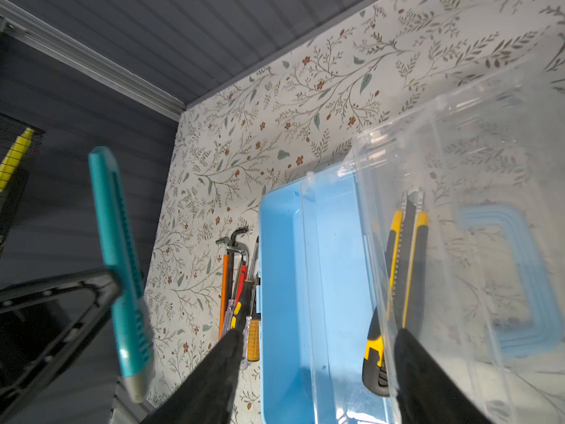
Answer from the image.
Should the robot shift its gripper right or left to close the space between the gripper and the hex keys at pixel (x=232, y=239)?
1. left
2. right
1.
Moving the blue handle at pixel (x=523, y=279) horizontally to reach the hex keys at pixel (x=232, y=239): right or left?
1. left
2. right
1.
Would the fingertips overshoot the level of the hex keys at pixel (x=232, y=239) were the gripper moved 31 inches forward along its axis?
1. Yes
2. No
1.
The hex keys at pixel (x=232, y=239) is the goal; which way does the blue handle at pixel (x=523, y=279) move relative to the camera: farther or closer?
1. closer
2. farther
2.
